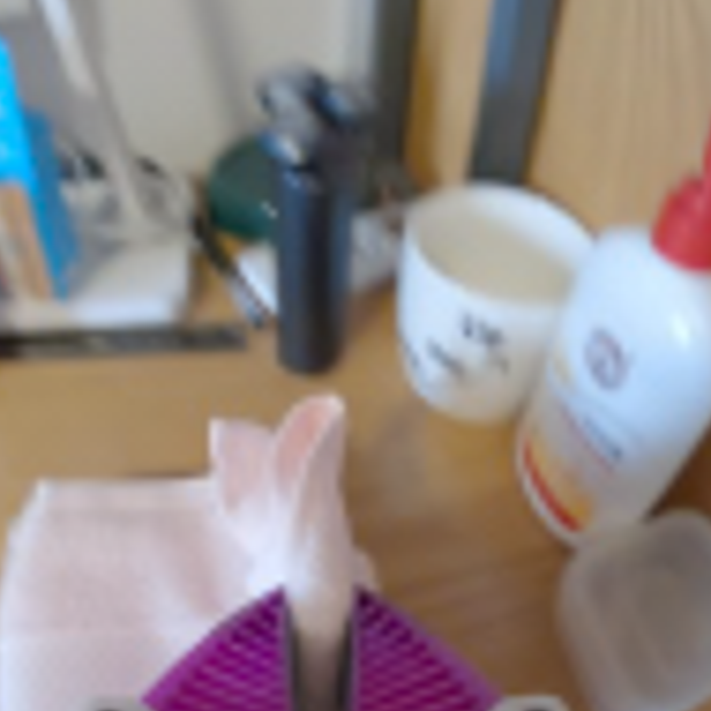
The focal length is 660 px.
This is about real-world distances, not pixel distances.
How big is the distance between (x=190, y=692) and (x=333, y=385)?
0.262 meters

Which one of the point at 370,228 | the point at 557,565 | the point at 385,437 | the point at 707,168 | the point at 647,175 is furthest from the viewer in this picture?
the point at 370,228

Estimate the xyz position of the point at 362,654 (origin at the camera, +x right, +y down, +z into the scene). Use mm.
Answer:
(2, 60, 122)

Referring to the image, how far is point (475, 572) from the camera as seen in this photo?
286mm

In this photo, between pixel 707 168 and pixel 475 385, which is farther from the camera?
pixel 475 385

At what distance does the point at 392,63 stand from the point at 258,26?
0.363 feet

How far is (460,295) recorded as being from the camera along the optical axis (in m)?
0.281

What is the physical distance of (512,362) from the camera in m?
0.300

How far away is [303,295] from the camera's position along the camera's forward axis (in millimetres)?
324

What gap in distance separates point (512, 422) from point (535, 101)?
0.174m

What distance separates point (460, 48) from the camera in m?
0.406

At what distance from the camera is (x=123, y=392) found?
1.136 feet

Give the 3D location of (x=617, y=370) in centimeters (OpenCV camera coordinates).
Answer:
(9.5, 0.6, 22.5)

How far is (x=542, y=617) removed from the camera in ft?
0.890

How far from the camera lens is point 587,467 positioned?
0.842 feet

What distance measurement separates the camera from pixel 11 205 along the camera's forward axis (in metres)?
0.307

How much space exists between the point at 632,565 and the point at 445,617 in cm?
8.4

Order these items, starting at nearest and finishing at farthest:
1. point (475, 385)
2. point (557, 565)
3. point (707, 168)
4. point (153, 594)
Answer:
point (707, 168)
point (153, 594)
point (557, 565)
point (475, 385)

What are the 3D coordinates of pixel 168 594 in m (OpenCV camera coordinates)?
(-0.070, 0.092, 0.232)

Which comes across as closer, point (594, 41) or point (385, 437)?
point (594, 41)

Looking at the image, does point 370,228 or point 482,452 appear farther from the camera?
point 370,228

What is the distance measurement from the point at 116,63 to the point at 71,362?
0.813 ft

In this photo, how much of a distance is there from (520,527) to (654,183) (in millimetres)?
173
